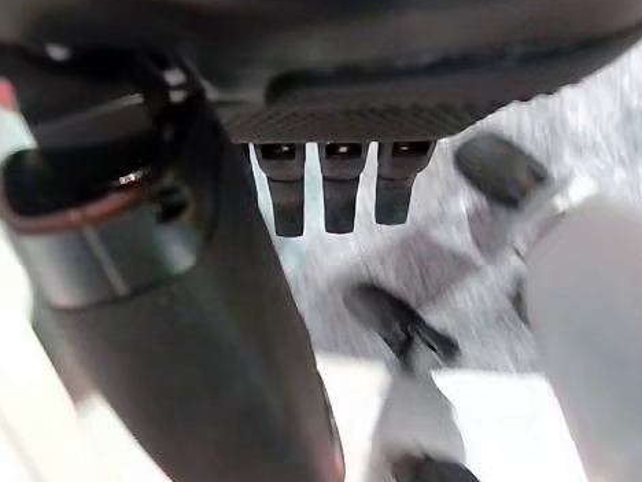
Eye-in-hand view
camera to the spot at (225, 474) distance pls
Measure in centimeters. 7.6 cm
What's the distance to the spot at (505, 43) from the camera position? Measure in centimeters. 5.1 cm
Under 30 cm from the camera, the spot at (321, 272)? no
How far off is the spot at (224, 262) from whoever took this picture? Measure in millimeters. 59 mm
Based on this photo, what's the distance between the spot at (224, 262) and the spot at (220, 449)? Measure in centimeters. 3.7 cm
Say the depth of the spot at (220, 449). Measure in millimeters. 72 mm
